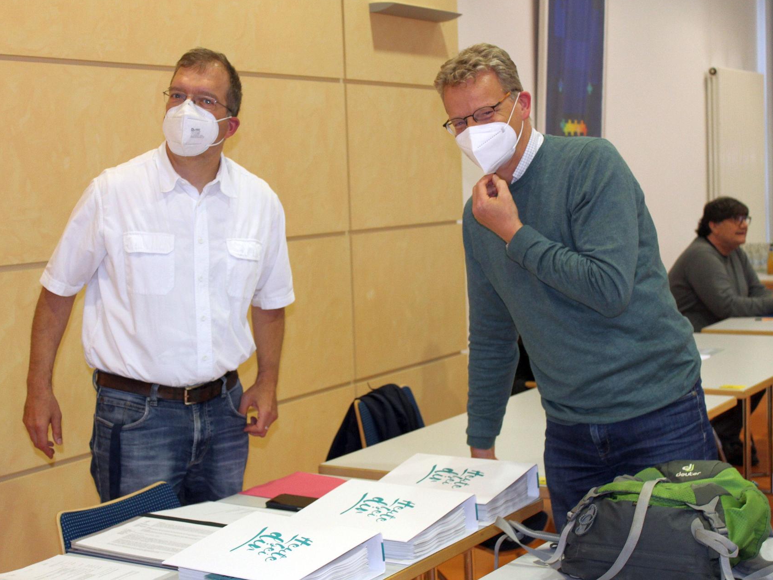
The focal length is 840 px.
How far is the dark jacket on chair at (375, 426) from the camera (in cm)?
291.6
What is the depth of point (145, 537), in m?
1.582
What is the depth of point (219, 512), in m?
1.751
